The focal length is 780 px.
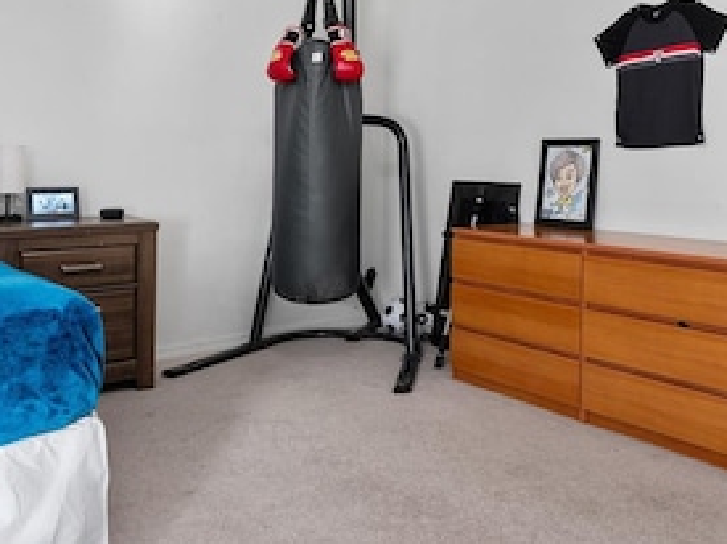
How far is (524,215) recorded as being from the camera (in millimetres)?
3984

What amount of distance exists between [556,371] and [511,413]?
0.26 meters

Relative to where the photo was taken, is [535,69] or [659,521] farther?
[535,69]

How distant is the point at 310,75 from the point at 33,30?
1.34 m

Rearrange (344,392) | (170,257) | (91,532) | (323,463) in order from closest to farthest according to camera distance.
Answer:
1. (91,532)
2. (323,463)
3. (344,392)
4. (170,257)

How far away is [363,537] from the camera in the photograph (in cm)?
231

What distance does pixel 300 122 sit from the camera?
351 cm

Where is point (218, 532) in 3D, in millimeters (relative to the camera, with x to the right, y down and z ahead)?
(-383, 711, 2397)

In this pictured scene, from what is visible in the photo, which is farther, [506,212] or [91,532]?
[506,212]

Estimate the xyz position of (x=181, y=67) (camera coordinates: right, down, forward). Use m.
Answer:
(-0.94, -1.09, 4.21)

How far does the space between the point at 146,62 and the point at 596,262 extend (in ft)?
8.25

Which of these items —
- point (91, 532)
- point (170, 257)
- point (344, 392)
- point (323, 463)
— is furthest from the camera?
point (170, 257)

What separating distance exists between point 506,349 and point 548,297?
37cm

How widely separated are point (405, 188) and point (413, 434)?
4.70 feet

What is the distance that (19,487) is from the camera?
199 cm

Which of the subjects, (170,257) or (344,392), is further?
(170,257)

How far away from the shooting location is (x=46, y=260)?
3.53 m

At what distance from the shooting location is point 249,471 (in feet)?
9.23

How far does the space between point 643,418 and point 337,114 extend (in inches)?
71.5

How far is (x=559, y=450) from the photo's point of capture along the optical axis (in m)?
2.86

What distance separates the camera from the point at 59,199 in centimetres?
380

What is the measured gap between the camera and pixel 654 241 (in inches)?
122

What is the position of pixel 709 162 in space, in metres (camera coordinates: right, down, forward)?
(1.44, -0.45, 3.05)
